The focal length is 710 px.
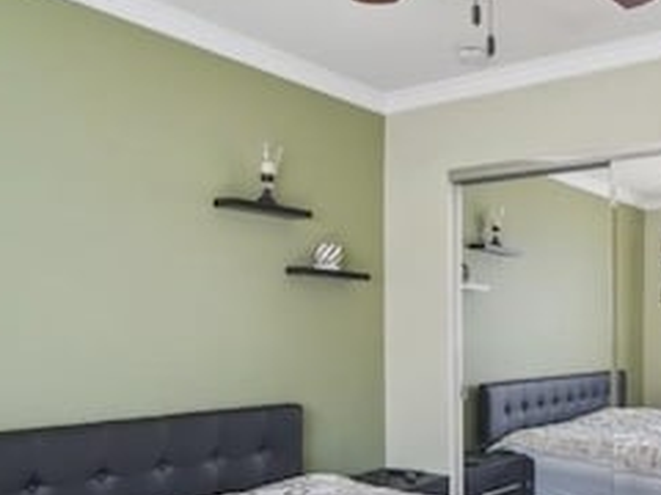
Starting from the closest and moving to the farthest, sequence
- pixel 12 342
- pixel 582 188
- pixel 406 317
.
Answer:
pixel 12 342, pixel 582 188, pixel 406 317

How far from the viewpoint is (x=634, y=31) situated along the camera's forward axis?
9.06ft

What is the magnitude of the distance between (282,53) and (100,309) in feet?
4.36

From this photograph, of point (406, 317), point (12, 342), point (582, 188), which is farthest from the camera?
point (406, 317)

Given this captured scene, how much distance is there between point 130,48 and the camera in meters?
2.96

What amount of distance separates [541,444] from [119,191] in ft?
6.53

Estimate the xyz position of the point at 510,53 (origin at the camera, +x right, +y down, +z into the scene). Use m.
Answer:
(0.79, -0.82, 3.09)

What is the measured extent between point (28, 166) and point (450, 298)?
5.68ft

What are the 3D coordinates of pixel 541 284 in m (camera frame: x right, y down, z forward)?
(0.99, 0.17, 3.23)

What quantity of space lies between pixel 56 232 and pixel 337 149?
132 centimetres

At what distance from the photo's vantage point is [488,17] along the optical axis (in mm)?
2741

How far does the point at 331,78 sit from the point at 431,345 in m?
1.32

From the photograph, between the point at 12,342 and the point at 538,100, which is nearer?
the point at 12,342

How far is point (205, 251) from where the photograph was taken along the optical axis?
120 inches

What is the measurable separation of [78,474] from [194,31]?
168 cm

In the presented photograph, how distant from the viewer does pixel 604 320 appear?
2.94 meters

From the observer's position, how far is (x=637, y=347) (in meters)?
2.85

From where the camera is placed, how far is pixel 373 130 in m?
3.74

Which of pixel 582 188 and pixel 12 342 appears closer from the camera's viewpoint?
pixel 12 342

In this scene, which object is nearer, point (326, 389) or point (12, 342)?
point (12, 342)

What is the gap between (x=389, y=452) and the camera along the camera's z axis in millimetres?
3595

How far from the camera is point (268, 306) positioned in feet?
10.6

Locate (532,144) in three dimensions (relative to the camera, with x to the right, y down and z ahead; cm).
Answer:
(92, -46, 318)
